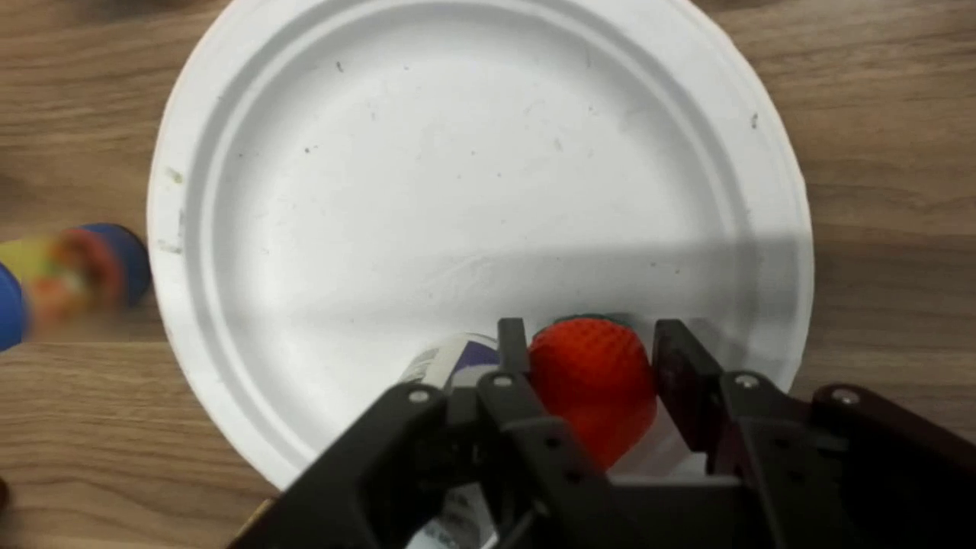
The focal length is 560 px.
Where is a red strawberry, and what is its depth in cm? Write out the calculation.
Pixel: (594, 381)
Edges: (550, 325), (645, 433)
Apparent span = sqrt((645 - 550)**2 + (433 - 325)**2) = 144 px
Actual span ~ 4.1 cm
Distance from the camera = focal length * actual span / apparent span = 560 * 4.1 / 144 = 15.9 cm
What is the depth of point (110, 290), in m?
0.205
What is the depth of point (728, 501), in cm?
9.2
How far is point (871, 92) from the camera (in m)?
0.160
